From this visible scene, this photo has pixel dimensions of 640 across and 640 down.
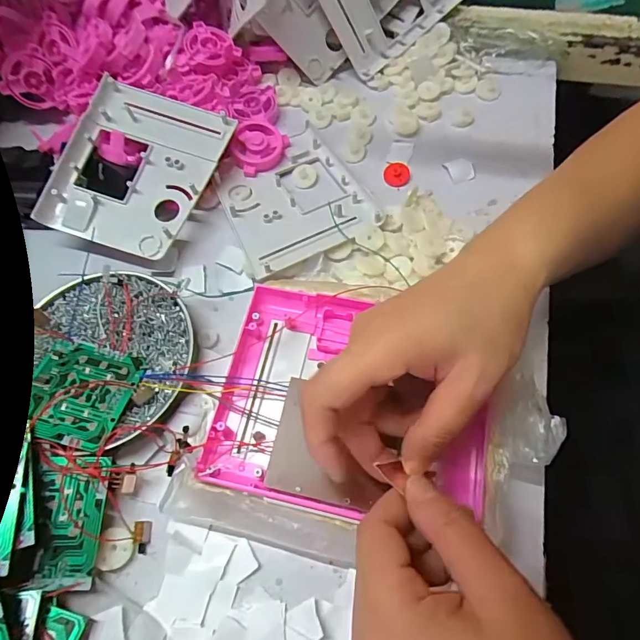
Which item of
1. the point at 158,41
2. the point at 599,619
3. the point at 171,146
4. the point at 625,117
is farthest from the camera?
the point at 158,41

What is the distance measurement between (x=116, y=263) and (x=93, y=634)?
0.265 metres

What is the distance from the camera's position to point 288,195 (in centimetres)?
38.8

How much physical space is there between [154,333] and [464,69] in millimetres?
394

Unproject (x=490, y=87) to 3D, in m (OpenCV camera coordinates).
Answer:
(0.170, -0.232, 0.432)

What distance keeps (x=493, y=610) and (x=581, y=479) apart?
160 mm

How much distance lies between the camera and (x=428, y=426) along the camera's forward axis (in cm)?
20.8

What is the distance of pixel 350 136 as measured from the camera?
41.8cm

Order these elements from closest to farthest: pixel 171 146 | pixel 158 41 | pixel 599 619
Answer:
pixel 599 619
pixel 171 146
pixel 158 41

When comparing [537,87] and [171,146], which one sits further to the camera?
[537,87]

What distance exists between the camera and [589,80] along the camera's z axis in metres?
0.468

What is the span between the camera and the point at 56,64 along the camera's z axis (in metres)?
0.430

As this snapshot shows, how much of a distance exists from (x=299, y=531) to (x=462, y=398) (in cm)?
12.4

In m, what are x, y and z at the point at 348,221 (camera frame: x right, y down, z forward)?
(0.024, -0.083, 0.363)

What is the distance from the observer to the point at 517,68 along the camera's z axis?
0.445m

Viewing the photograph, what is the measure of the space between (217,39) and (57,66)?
6.34 inches

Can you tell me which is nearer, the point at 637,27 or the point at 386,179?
the point at 386,179

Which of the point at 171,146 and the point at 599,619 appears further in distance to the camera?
the point at 171,146

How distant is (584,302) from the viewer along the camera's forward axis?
28.2cm

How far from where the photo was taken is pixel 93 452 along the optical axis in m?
0.277

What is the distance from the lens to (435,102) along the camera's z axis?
0.428m

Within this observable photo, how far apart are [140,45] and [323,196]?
0.748 feet

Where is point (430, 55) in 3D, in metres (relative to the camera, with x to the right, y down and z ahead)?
(0.113, -0.271, 0.442)
